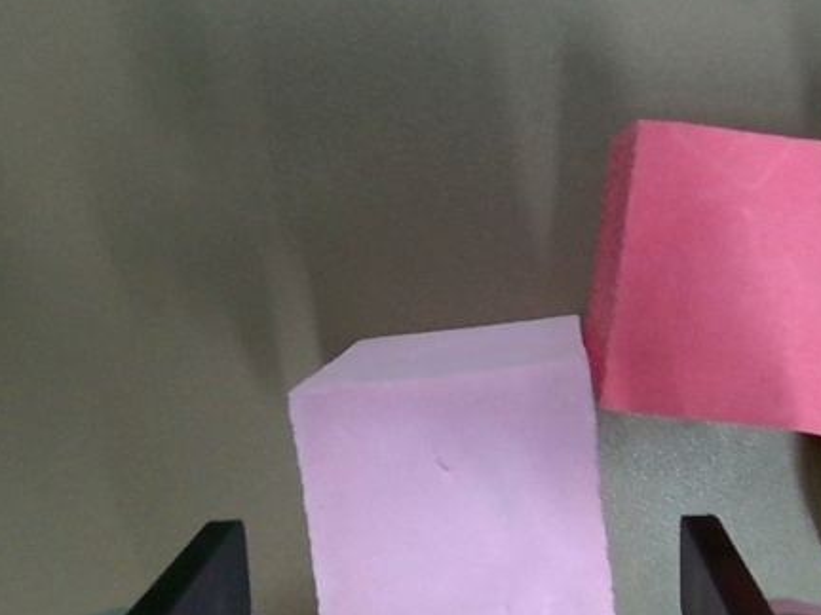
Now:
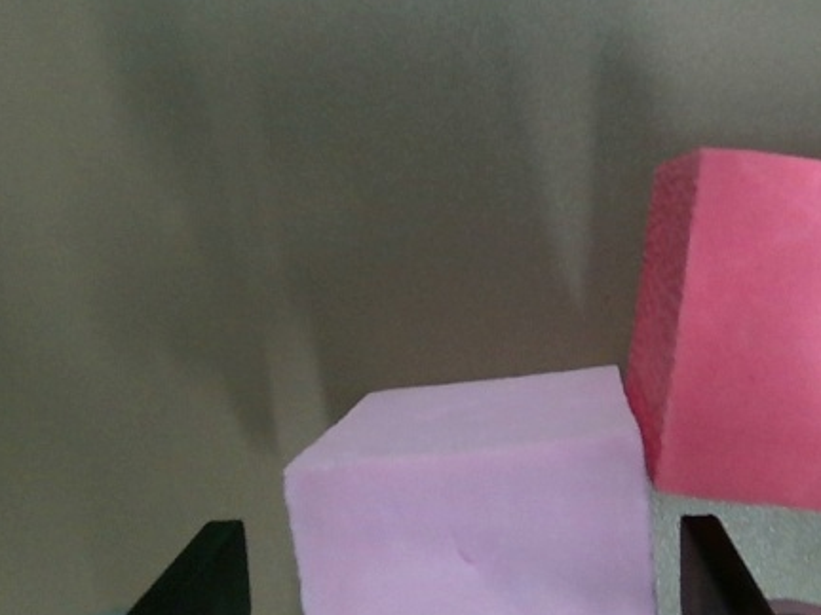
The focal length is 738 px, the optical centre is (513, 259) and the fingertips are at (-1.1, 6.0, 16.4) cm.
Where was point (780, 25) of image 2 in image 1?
[722, 14]
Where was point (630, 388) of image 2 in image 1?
[586, 330]
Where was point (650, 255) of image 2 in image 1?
[606, 215]
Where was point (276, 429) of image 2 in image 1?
[277, 372]
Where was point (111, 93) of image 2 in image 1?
[122, 72]
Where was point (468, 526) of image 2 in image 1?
[445, 438]
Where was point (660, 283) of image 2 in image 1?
[610, 237]
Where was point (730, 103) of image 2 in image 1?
[677, 83]
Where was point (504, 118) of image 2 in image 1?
[478, 96]
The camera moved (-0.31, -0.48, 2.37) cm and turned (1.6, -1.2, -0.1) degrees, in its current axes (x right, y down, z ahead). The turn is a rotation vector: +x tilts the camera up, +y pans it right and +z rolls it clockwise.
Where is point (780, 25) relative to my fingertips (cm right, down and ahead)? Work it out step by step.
In image 1: (722, 14)
Lens distortion: small
Corrected for the turn = (722, 14) rotated by (-1.6, 1.2, 0.1) degrees = (737, 36)
Shift in x = 737 - 780 = -43 px
Pixels from centre = 737 - 513 = 224 px
Depth = (focal length * move right - pixels from centre * move ahead) / shift = (738 * (-0.31) - 224 * 2.37) / (-43) = (-228.78 - 530.88) / (-43) = -759.66 / (-43) = 17.7 cm
Right of the camera = (x - centre x) * depth / focal length = (780 - 513) * 17.7 / 738 = 6.4 cm
Down from the camera = (y - centre y) * depth / focal length = (25 - 259) * 17.7 / 738 = -5.6 cm
From the fingertips = (right, down, depth) - fingertips = (6.4, -5.6, 17.7) - (-1.1, 6.0, 16.4) = (7.5, -11.6, 1.3) cm
Would closing now pinch that exact spot? no
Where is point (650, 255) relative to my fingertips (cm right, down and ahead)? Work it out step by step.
In image 1: (606, 215)
Lens distortion: small
Corrected for the turn = (606, 215) rotated by (-1.6, 1.2, 0.1) degrees = (622, 236)
Shift in x = 622 - 650 = -28 px
Pixels from centre = 622 - 513 = 109 px
Depth = (focal length * move right - pixels from centre * move ahead) / shift = (738 * (-0.31) - 109 * 2.37) / (-28) = (-228.78 - 258.33) / (-28) = -487.11 / (-28) = 17.4 cm
Right of the camera = (x - centre x) * depth / focal length = (650 - 513) * 17.4 / 738 = 3.2 cm
Down from the camera = (y - centre y) * depth / focal length = (255 - 259) * 17.4 / 738 = -0.1 cm
From the fingertips = (right, down, depth) - fingertips = (3.2, -0.1, 17.4) - (-1.1, 6.0, 16.4) = (4.3, -6.1, 1.0) cm
Would closing now pinch that exact spot? no
